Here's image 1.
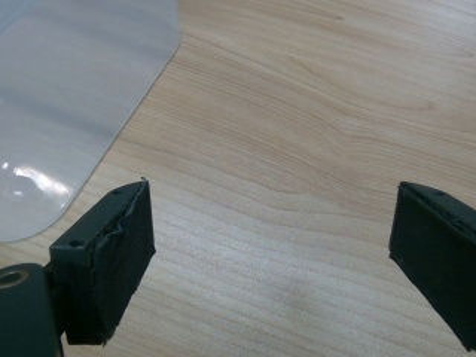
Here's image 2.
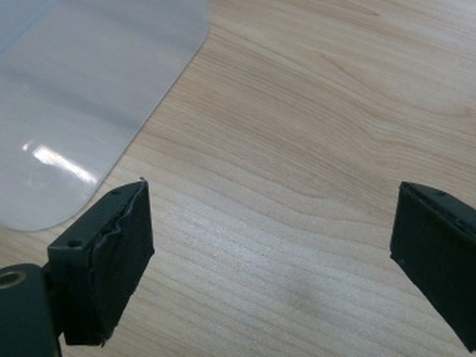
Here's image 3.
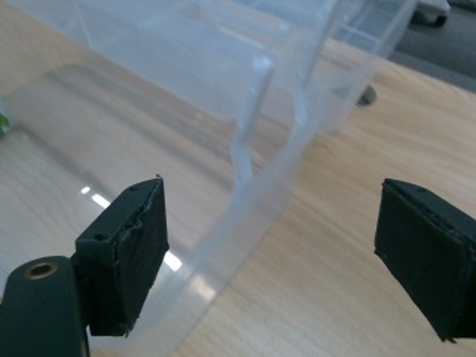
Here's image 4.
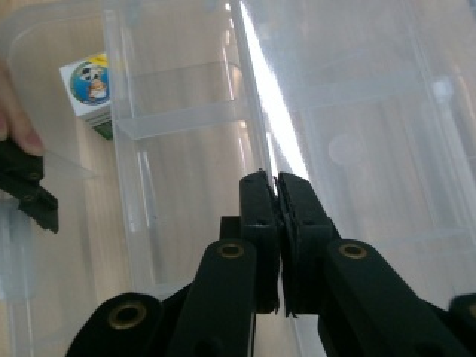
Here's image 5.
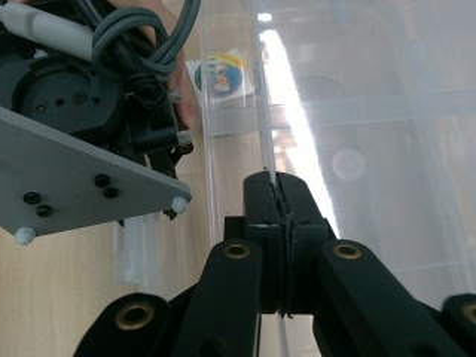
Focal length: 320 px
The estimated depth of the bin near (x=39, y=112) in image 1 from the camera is 183 millimeters.
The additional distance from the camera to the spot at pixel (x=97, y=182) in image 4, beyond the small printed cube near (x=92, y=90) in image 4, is 52 millimeters.
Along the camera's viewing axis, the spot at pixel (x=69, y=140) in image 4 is 305 millimeters out.
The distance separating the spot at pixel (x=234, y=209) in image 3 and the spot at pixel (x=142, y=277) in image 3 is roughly 175 millimeters.
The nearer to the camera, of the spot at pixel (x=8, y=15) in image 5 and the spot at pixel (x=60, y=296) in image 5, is the spot at pixel (x=8, y=15) in image 5.
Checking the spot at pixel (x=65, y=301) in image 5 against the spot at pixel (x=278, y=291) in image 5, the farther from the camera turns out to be the spot at pixel (x=65, y=301) in image 5.
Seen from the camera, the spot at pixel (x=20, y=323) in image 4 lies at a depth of 203 millimeters.
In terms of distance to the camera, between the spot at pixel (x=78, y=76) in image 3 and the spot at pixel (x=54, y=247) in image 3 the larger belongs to the spot at pixel (x=78, y=76) in image 3.
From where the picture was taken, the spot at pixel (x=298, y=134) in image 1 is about 189 millimeters away.
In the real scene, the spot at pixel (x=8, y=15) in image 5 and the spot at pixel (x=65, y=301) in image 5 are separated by 225 millimeters, point to point.
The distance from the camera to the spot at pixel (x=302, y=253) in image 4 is 79 millimeters.
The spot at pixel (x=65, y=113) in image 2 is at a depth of 177 millimeters.
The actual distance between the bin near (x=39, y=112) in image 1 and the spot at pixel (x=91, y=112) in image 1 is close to 29 millimeters.
